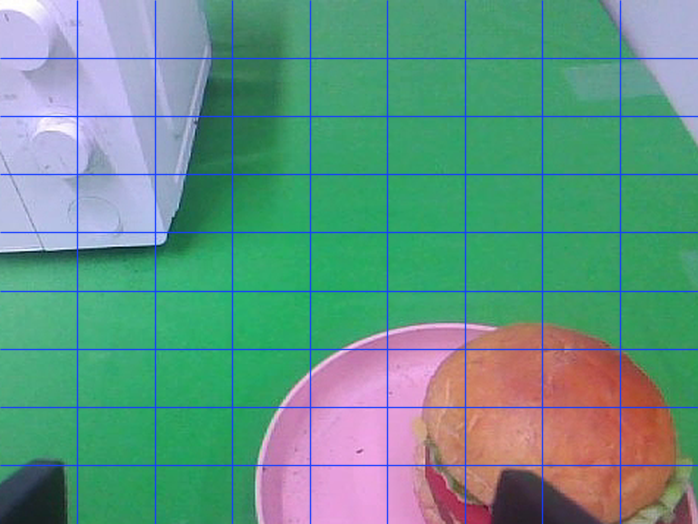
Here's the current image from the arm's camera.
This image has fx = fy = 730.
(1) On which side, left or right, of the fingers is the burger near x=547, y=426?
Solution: Right!
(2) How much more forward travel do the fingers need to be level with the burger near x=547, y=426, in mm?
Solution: 139 mm more.
